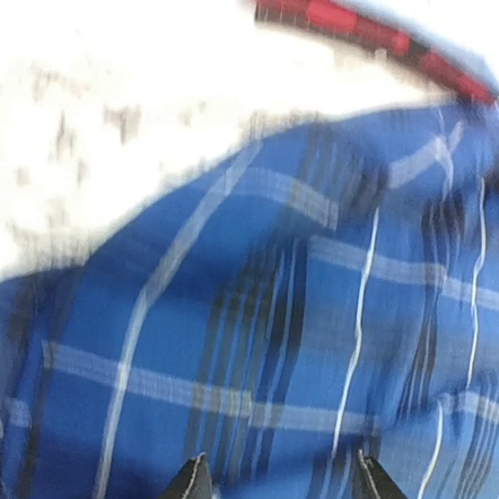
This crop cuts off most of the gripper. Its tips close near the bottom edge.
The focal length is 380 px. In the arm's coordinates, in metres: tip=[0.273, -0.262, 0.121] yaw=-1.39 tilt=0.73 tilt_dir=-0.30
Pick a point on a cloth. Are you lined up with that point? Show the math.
Cloth: pixel (373, 282)
Going straight down, the gripper lands at: (209, 420)
Gap right in the image ≈ 0.107 m
Gap up in the image ≈ 0.078 m
Image right, in the arm's axes = (cos(yaw), sin(yaw)) = (cos(-1.39), sin(-1.39)) = (0.180, -0.984)
Image up, in the arm's axes = (-sin(yaw), cos(yaw)) = (0.984, 0.180)
Move = gap right * image right + gap up * image up = 0.107 * (0.180, -0.984) + 0.078 * (0.984, 0.180) = (0.096, -0.091) m
Goal = tip + move = (0.273, -0.262) + (0.096, -0.091) = (0.369, -0.353) m
Distance to move = sqrt(0.096^2 + (-0.091)^2) = 0.132 m
Lined up (within 0.02 m)? 0.132 >= 0.02, so no
